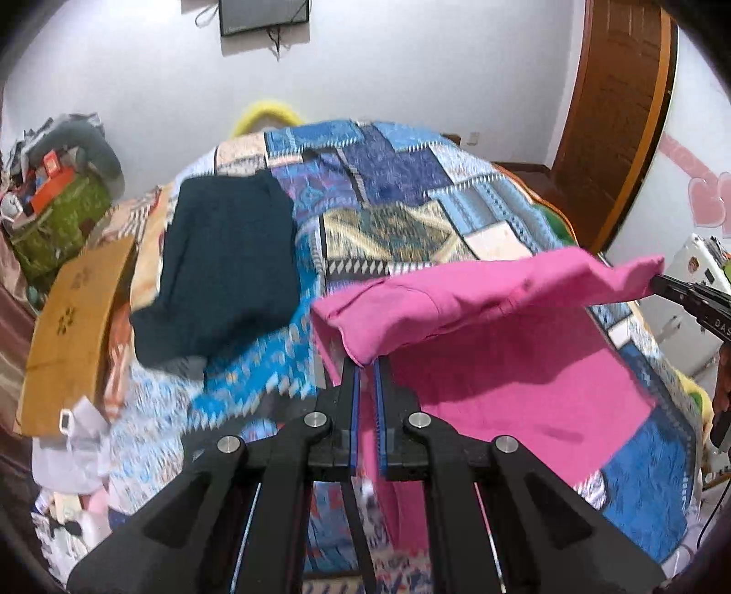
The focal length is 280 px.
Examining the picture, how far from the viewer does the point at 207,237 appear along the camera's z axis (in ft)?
1.155

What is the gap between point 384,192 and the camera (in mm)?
545

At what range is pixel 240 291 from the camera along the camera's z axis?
288 millimetres

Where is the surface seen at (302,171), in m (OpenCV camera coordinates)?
(-0.146, -0.278, 0.582)

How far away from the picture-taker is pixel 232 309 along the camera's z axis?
27.5 cm

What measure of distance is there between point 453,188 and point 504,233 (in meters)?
0.158

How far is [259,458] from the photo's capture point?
64 mm

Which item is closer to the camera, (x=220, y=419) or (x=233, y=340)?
(x=220, y=419)

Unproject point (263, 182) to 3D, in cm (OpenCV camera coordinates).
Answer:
(-17.1, -18.4, 41.6)

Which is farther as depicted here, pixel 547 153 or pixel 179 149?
pixel 547 153

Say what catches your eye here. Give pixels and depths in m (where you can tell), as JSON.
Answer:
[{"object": "bed", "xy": [402, 192], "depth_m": 0.552}, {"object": "pink pants", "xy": [484, 293]}]

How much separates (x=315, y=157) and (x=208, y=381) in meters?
0.524

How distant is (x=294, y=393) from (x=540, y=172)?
8.381 ft

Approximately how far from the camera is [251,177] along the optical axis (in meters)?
0.421

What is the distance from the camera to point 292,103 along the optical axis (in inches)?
44.30

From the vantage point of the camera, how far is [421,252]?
39.1 cm

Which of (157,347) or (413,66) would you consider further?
(413,66)

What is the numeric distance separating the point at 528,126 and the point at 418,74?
3.357 feet
